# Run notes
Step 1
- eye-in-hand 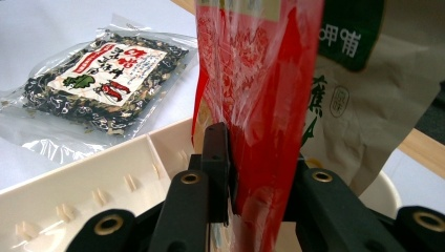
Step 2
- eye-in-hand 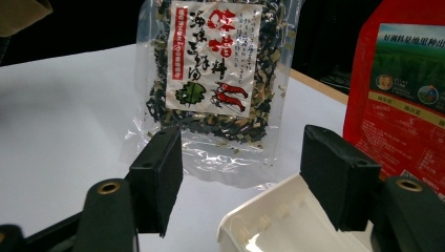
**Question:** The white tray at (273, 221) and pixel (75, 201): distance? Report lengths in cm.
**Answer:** 21.0

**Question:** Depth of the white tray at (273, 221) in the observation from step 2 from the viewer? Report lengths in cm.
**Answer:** 22.9

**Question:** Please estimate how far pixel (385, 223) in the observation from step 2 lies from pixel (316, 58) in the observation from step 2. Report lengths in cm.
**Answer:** 177.2

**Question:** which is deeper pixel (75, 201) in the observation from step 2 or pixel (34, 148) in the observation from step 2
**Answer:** pixel (34, 148) in the observation from step 2

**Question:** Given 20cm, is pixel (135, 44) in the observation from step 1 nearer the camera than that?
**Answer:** No.

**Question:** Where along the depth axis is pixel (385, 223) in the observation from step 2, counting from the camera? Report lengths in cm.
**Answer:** 6.5

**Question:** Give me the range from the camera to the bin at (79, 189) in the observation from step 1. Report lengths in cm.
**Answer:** 17.0

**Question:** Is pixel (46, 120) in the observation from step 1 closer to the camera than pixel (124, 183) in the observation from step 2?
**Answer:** No.

